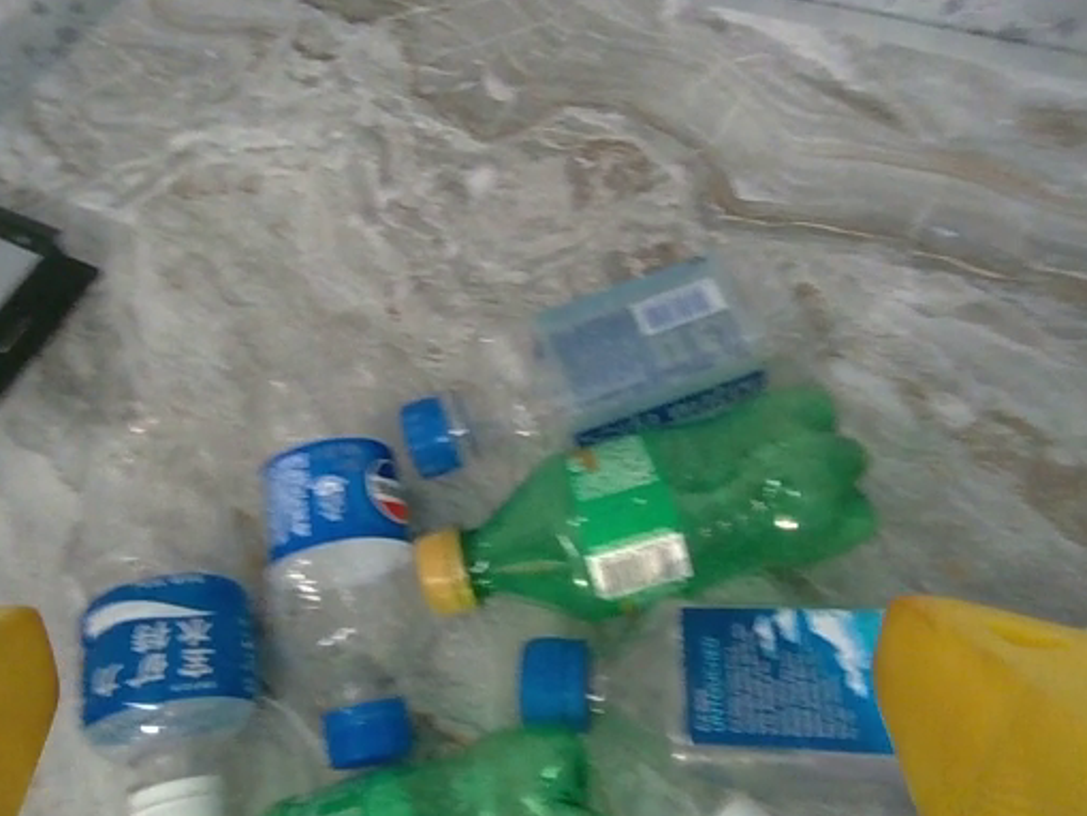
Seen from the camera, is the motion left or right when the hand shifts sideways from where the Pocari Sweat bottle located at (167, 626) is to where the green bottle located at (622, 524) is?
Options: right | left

right

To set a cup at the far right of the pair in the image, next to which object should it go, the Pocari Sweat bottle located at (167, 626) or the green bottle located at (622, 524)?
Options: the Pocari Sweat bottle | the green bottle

the green bottle

